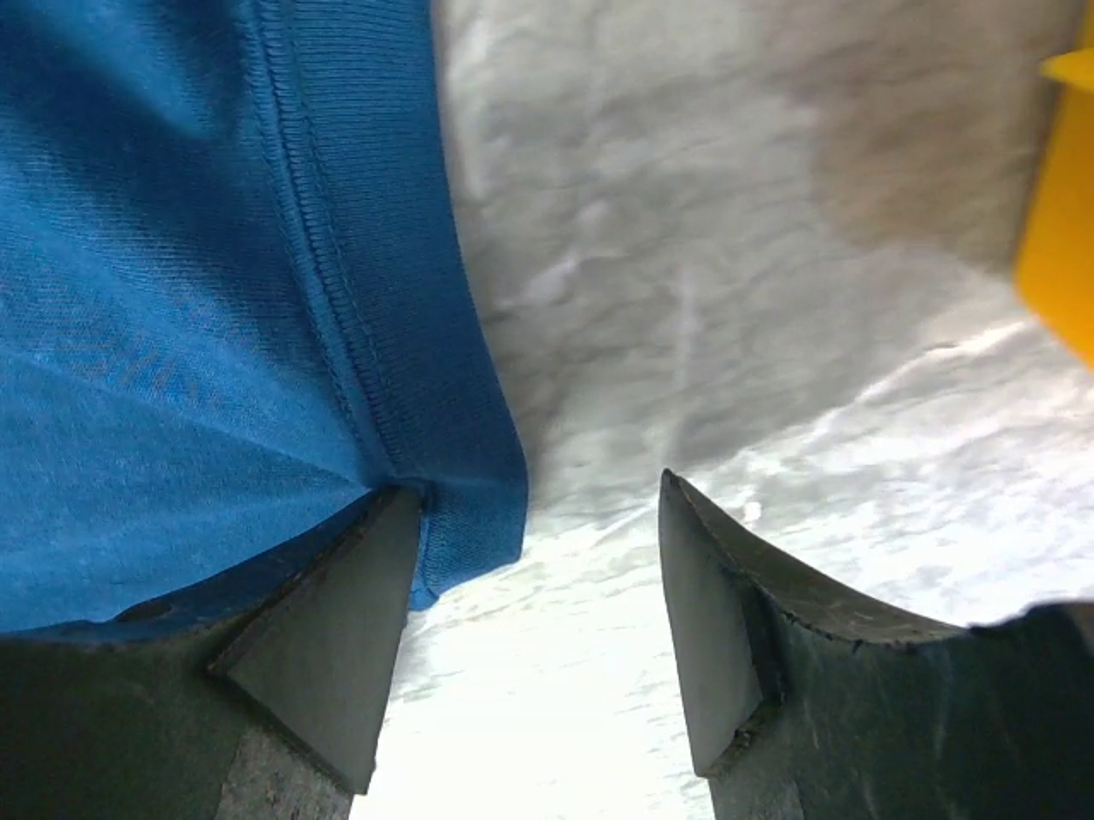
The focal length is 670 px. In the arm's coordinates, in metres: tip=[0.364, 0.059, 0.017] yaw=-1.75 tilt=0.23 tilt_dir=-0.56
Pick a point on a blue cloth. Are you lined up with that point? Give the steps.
Blue cloth: pixel (241, 337)
Spot straight below the gripper: (536, 480)
Gap right in the picture ≈ -0.049 m
Gap up in the picture ≈ 0.047 m
Picture right, in the arm's axes = (cos(yaw), sin(yaw)) = (cos(-1.75), sin(-1.75)) = (-0.178, -0.984)
Picture up, in the arm's axes = (-sin(yaw), cos(yaw)) = (0.984, -0.178)
Move = gap right · picture right + gap up · picture up = -0.049 · (-0.178, -0.984) + 0.047 · (0.984, -0.178) = (0.055, 0.040) m
Goal = tip + move = (0.364, 0.059) + (0.055, 0.040) = (0.419, 0.099) m
Length of the move = √(0.055² + 0.040²) = 0.068 m
Lined up (within 0.02 m)? 0.068 ≥ 0.02, so no
